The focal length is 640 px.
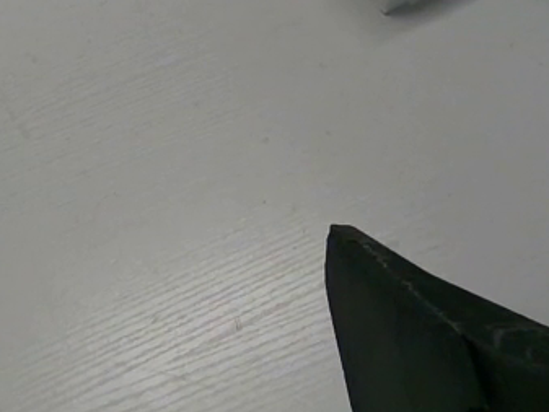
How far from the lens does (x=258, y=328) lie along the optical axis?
1.229 ft

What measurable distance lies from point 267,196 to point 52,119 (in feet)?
0.517

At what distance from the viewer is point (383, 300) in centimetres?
11.3

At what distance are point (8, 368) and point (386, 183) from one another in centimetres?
25.4

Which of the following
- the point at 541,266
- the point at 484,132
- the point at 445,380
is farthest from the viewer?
the point at 484,132

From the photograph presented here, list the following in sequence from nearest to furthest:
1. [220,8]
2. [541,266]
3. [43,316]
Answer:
[43,316]
[541,266]
[220,8]

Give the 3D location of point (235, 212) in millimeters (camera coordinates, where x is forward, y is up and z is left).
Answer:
(402, -4, 25)

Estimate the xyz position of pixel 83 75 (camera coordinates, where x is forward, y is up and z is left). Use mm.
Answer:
(438, 93, 135)

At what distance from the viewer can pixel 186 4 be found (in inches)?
18.34

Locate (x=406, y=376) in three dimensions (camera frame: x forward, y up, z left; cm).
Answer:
(10.3, -2.6, -2.0)

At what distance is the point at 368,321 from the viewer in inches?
4.77

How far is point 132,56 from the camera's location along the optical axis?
0.446 meters

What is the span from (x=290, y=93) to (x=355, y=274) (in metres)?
0.322

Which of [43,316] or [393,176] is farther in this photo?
[393,176]

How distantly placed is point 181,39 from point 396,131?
16.3 cm

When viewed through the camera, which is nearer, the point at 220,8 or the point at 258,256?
the point at 258,256

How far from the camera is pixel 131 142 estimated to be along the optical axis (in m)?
0.419

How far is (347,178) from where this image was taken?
1.360 feet

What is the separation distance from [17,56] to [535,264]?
0.368m

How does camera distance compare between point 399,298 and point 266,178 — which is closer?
point 399,298

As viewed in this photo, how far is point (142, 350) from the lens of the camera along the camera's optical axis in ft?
1.200

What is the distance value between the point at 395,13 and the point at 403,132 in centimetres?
9.8

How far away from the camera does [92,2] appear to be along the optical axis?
46.4cm
